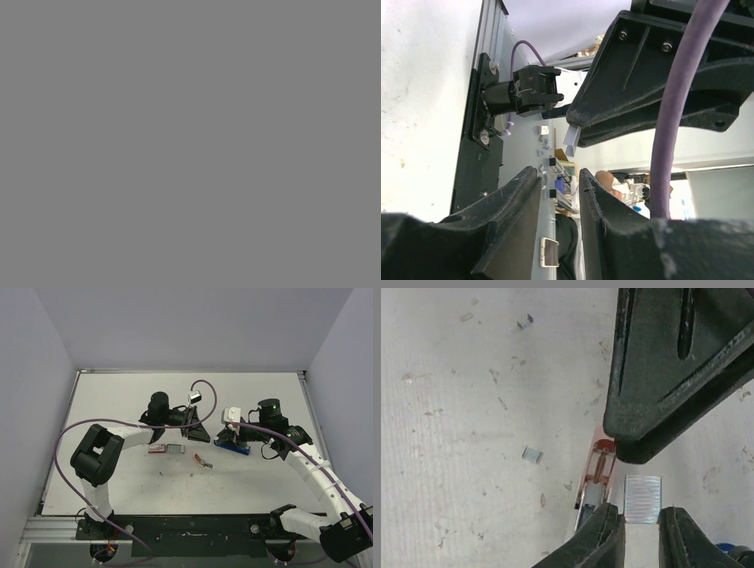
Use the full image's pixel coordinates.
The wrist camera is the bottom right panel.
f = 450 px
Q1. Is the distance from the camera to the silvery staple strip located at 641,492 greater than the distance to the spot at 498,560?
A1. No.

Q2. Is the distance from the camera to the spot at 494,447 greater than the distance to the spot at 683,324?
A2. Yes.

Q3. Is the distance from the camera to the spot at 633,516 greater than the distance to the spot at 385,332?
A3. No.

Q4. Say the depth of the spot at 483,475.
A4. 37.2 cm.

